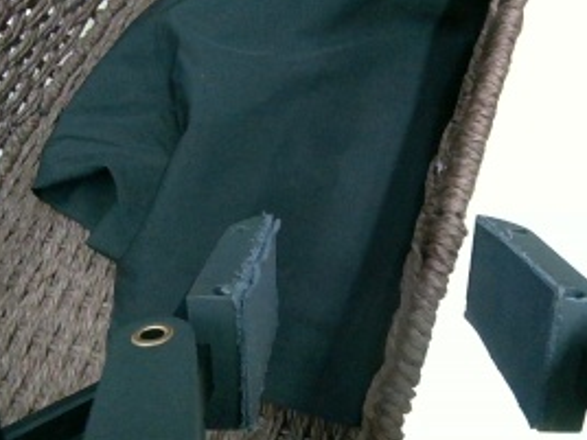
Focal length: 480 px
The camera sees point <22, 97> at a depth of 0.303 m.
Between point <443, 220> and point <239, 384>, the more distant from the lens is point <443, 220>.
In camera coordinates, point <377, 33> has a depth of 0.262 m.
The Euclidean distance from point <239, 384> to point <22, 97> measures 0.292 m.
